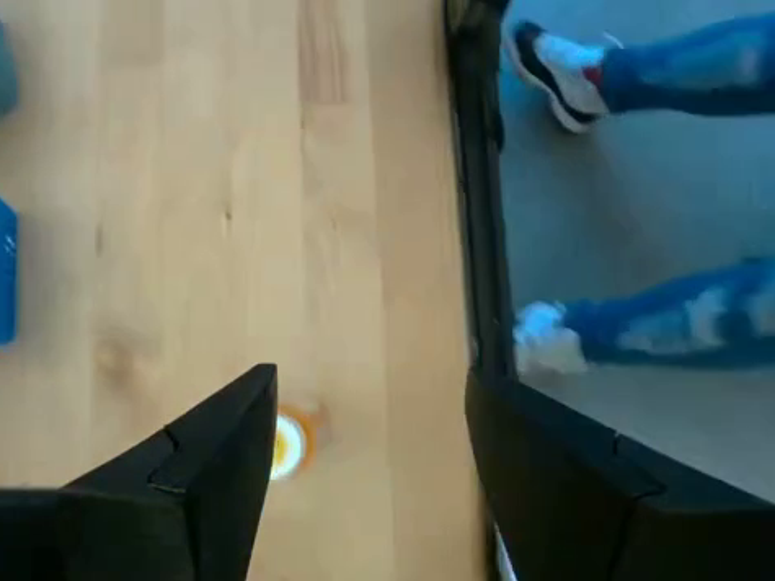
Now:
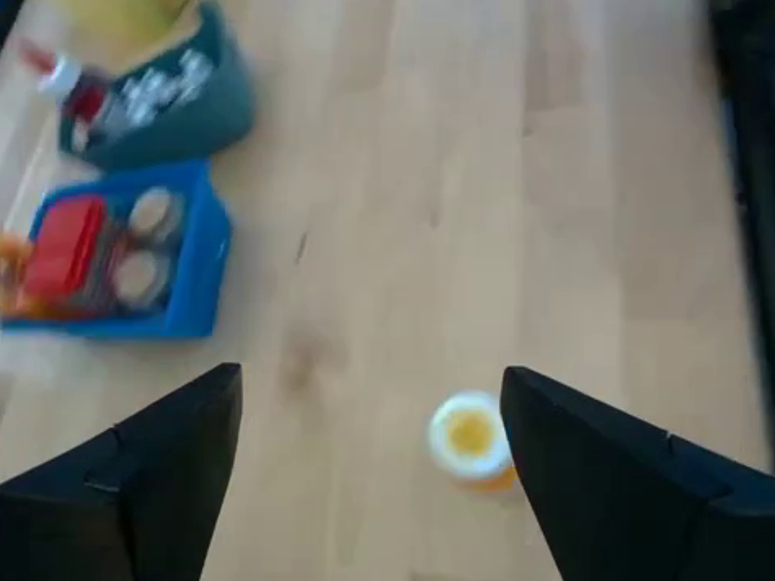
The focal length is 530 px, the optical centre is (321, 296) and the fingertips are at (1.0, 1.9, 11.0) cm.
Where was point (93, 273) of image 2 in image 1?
out of view
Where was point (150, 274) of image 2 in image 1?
out of view
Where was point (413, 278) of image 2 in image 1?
[214, 271]
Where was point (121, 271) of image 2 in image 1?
out of view
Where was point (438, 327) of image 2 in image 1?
[240, 316]
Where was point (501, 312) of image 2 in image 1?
[292, 302]
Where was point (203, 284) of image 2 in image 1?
out of view
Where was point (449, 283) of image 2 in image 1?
[246, 275]
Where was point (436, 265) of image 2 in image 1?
[233, 257]
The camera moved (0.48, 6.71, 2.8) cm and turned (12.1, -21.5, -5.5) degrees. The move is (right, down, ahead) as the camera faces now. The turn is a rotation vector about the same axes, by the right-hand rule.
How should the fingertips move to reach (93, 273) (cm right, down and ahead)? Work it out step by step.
In image 1: out of view, so can't triangulate
Depth by eye ≈ 31.8 cm
Right of the camera = (x - centre x) × depth / focal length = (93 - 321) × 31.8 / 530 = -13.7 cm
Down from the camera = (y - centre y) × depth / focal length = (273 - 296) × 31.8 / 530 = -1.4 cm
Offset = (right, down, depth) - fingertips = (-13.7, -1.4, 31.8) - (1.0, 1.9, 11.0) = (-14.7, -3.3, 20.8) cm
Between the fingers? no
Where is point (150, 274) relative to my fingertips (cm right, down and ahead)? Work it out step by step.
In image 1: out of view, so can't triangulate
Depth by eye ≈ 31.6 cm
Right of the camera = (x - centre x) × depth / focal length = (150 - 321) × 31.6 / 530 = -10.2 cm
Down from the camera = (y - centre y) × depth / focal length = (274 - 296) × 31.6 / 530 = -1.3 cm
Offset = (right, down, depth) - fingertips = (-10.2, -1.3, 31.6) - (1.0, 1.9, 11.0) = (-11.2, -3.2, 20.6) cm
Between the fingers? no
